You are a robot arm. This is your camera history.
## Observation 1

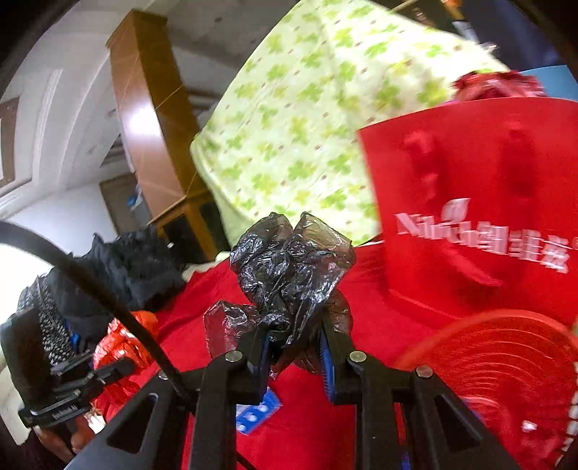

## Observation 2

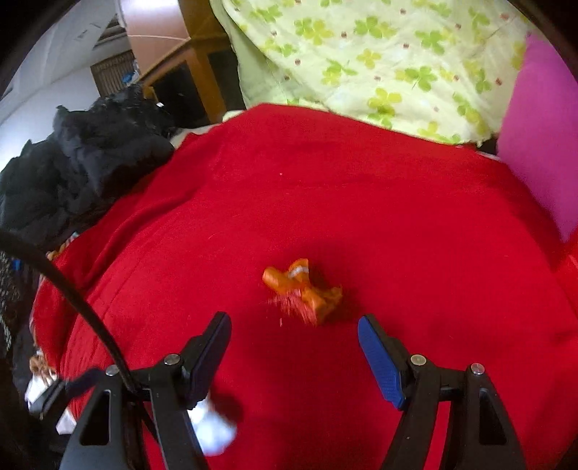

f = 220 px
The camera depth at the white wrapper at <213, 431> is 11 centimeters.
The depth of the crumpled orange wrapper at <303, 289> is 18 centimeters.
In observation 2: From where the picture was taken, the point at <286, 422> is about 13 centimeters away.
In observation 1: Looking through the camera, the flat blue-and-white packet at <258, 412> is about 27 centimeters away.
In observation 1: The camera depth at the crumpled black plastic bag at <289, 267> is 11 centimeters.
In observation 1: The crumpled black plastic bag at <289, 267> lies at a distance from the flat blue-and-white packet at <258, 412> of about 28 centimeters.
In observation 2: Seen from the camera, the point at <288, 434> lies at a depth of 13 centimeters.
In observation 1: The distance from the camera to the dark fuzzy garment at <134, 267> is 76 centimeters.
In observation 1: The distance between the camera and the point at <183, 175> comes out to 106 centimeters.
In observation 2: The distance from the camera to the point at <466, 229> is 20 centimeters.
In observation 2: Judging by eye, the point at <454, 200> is 23 centimeters from the camera.
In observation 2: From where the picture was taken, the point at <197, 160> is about 43 centimeters away.
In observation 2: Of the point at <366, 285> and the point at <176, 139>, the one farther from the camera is the point at <176, 139>.
